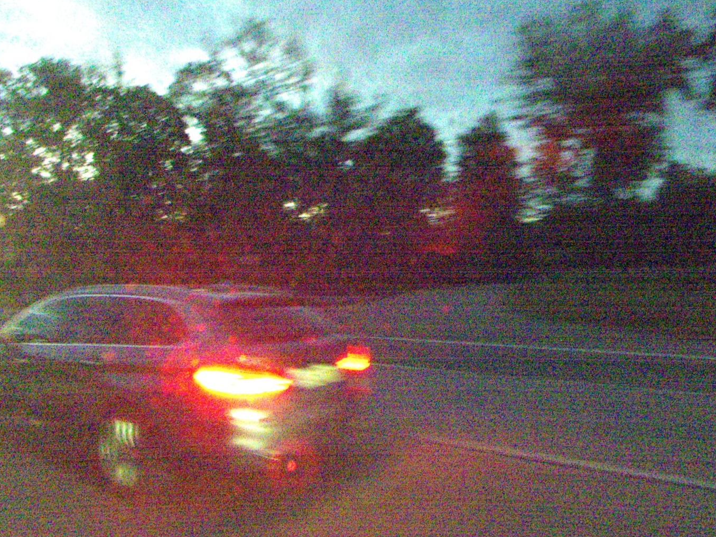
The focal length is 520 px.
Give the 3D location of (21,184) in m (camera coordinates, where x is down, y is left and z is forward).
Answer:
(-9.50, 39.49, 62.03)

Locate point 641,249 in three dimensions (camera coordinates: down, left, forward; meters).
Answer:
(-1.85, -29.43, 53.27)

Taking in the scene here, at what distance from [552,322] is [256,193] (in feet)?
104

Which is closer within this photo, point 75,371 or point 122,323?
point 75,371

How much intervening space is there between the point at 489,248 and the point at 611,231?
10.6 m

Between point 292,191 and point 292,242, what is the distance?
448 cm

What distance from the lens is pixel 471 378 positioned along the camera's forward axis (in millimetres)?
8600

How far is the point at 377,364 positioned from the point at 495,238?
5016cm

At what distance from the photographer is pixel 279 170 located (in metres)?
45.4

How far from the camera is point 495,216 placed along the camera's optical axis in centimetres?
5731

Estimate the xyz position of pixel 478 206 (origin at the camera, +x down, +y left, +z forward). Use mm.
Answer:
(-6607, -13510, 57849)

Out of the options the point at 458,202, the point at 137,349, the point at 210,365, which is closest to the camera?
the point at 210,365

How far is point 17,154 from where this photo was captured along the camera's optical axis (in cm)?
6448

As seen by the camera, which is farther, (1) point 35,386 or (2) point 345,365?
(1) point 35,386

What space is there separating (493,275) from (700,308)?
106 ft

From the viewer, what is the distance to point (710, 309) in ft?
52.8

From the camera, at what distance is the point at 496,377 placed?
8673mm

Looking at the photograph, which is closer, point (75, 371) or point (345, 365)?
point (345, 365)

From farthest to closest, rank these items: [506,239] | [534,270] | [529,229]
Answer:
1. [529,229]
2. [506,239]
3. [534,270]

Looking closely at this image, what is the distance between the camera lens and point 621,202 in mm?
60039

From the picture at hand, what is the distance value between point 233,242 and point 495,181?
3032cm

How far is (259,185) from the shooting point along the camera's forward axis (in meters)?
48.4

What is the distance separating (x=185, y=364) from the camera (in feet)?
11.2
